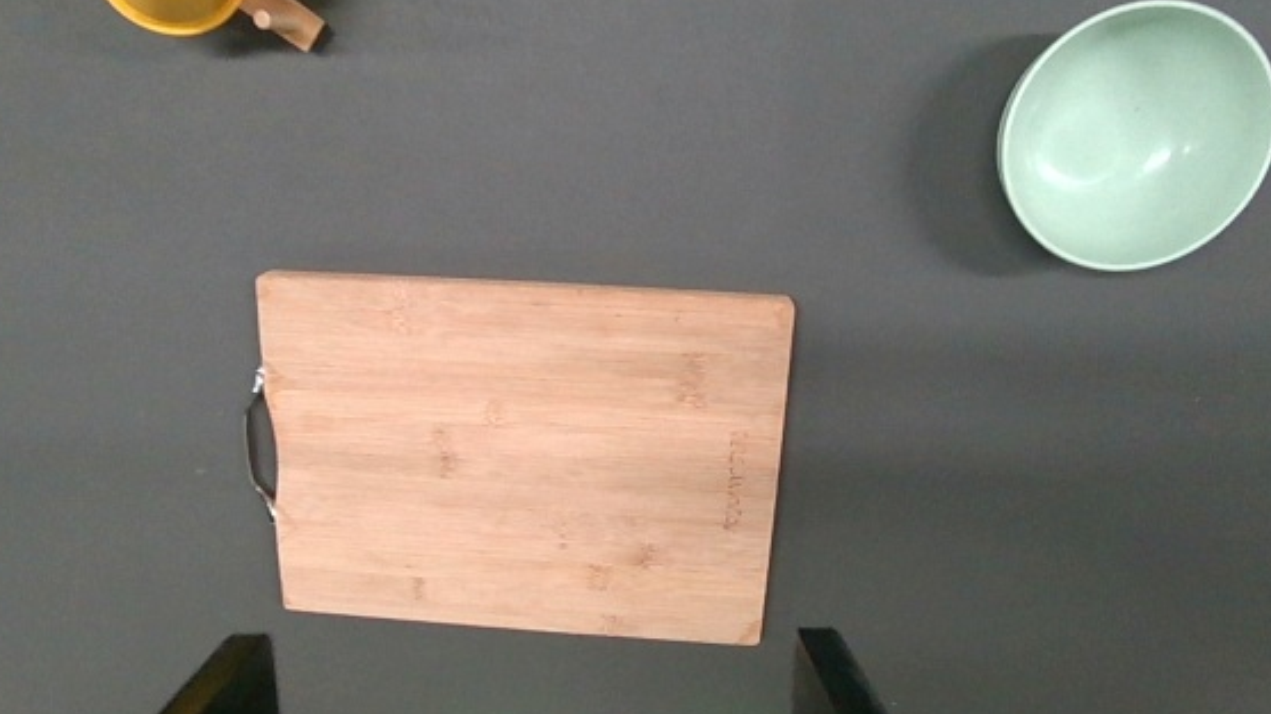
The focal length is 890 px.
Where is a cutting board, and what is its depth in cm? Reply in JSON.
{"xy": [519, 457], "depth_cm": 56.5}
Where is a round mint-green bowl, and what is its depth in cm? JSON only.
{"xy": [1137, 140], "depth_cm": 49.0}
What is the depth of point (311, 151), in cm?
53.5
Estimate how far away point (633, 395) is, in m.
0.547
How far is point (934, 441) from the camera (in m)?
0.556
